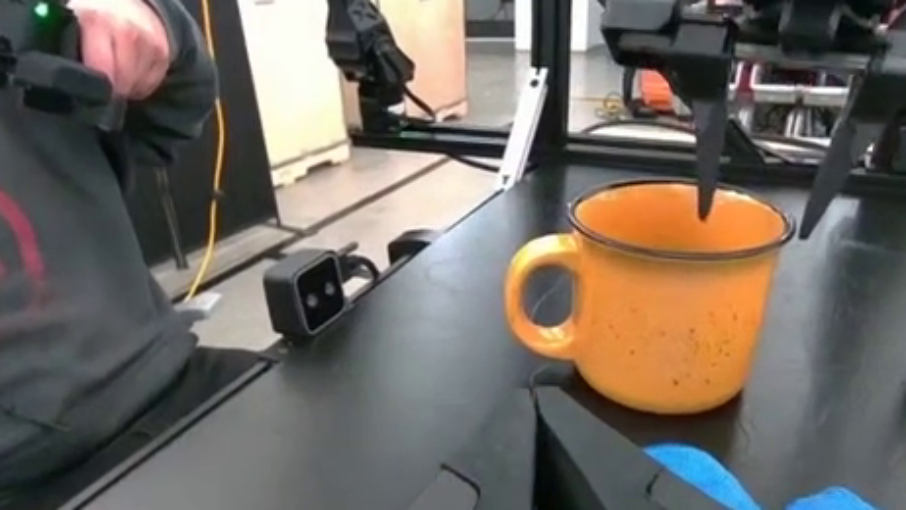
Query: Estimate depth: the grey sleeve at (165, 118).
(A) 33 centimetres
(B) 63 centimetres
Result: B
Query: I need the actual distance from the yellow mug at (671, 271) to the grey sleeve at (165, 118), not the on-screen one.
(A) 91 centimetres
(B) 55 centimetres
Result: B
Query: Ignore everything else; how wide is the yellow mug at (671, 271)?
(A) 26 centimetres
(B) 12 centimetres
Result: B
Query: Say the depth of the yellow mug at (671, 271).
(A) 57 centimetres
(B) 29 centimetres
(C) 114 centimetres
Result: B
